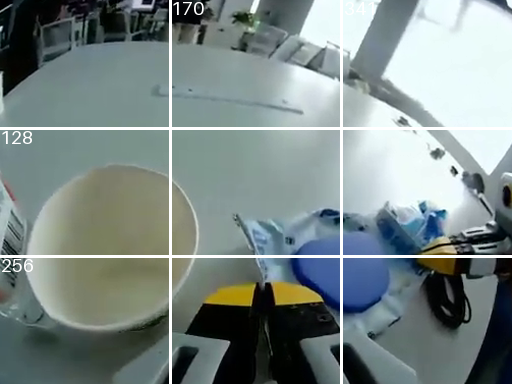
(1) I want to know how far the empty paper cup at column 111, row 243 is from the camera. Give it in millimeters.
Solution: 91
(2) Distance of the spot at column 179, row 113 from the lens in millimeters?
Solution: 281
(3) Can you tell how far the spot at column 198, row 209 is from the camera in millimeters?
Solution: 179
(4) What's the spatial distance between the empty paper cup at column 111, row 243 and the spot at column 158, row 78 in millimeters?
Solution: 392
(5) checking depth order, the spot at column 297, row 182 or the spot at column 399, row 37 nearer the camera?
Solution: spot at column 297, row 182
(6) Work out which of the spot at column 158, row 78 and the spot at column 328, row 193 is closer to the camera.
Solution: spot at column 328, row 193
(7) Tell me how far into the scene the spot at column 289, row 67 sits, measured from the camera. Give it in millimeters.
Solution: 838
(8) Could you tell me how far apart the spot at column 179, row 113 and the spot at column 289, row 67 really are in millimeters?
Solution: 758
